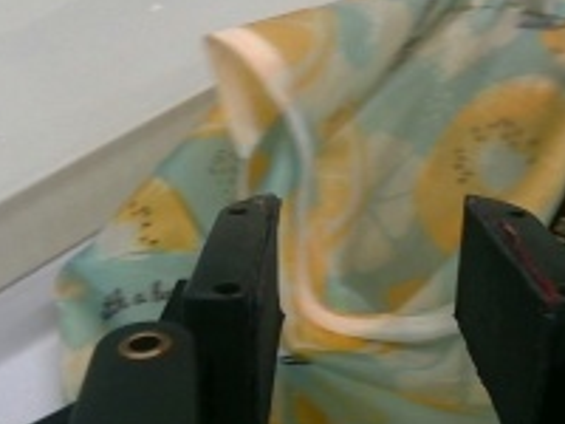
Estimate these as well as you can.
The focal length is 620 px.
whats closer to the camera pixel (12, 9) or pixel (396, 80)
Pixel (396, 80).

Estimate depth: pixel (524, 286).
~7.5 centimetres.

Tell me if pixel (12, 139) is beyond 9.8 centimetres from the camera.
Yes.

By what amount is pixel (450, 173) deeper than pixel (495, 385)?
~5.8 centimetres.

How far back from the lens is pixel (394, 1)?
~15.2 centimetres.

